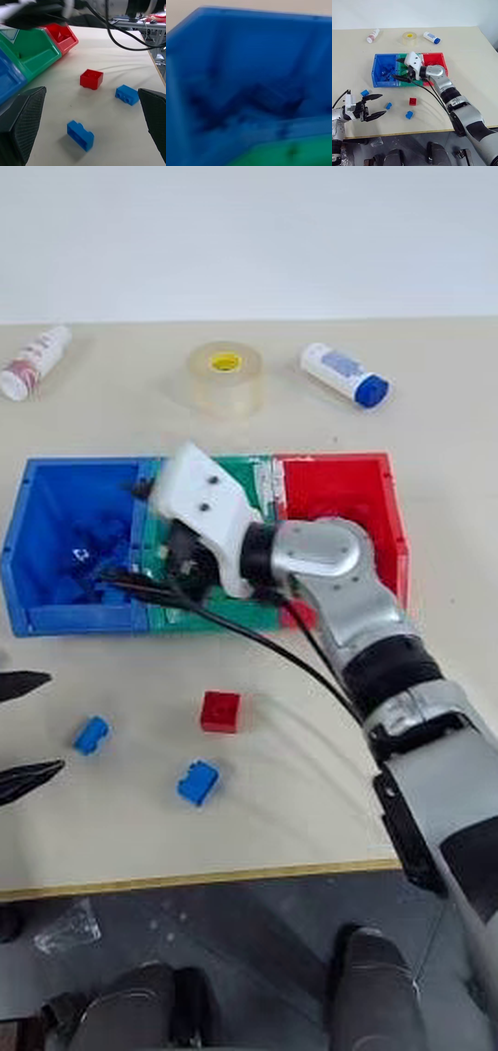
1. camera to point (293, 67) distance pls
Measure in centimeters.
27.2
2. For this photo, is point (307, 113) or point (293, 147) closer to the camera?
point (293, 147)
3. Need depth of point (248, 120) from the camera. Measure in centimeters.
22.6
